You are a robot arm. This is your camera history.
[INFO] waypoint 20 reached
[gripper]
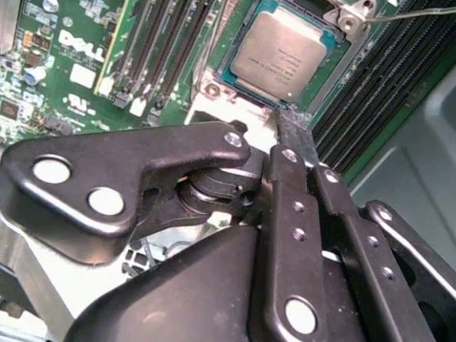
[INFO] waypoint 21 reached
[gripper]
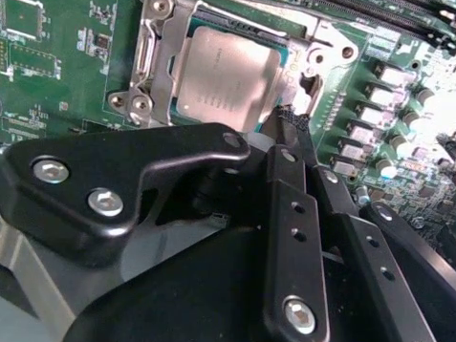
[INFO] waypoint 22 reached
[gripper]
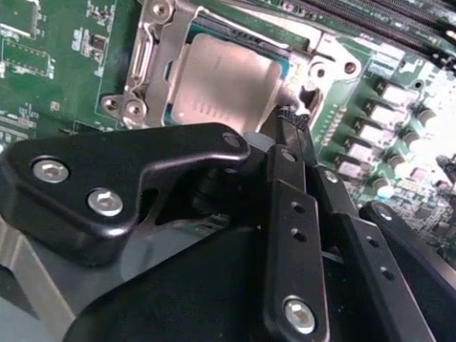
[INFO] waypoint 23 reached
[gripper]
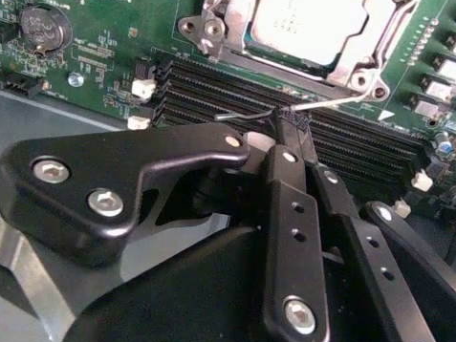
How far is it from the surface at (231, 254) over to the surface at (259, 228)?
1.3 centimetres
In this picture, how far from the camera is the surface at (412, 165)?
18.6 centimetres
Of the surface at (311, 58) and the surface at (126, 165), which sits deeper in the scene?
The surface at (311, 58)
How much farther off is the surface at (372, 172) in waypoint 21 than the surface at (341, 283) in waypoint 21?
11.2 centimetres
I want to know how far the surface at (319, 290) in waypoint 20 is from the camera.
6.9 centimetres
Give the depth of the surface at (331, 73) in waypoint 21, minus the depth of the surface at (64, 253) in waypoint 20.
9.8 centimetres
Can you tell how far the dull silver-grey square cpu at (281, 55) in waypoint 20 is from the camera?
20.2 centimetres
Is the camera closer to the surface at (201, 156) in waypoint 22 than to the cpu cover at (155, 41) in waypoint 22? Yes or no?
Yes
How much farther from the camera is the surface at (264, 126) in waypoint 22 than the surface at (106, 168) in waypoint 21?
8.0 centimetres
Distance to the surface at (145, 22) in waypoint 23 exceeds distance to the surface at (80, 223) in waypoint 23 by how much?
10.7 centimetres
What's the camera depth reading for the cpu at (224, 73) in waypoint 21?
16.4 centimetres
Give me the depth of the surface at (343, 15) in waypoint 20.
18.9 centimetres
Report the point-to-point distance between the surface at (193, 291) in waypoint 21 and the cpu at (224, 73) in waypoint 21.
11.4 centimetres
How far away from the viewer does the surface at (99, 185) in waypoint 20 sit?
7.4 centimetres
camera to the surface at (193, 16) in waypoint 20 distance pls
20.0 centimetres
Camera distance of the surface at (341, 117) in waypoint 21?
18.0 centimetres
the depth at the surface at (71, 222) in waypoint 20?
6.6 centimetres
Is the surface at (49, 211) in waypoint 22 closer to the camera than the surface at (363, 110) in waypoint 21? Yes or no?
Yes
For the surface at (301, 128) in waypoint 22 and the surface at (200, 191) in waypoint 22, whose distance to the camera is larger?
The surface at (301, 128) in waypoint 22
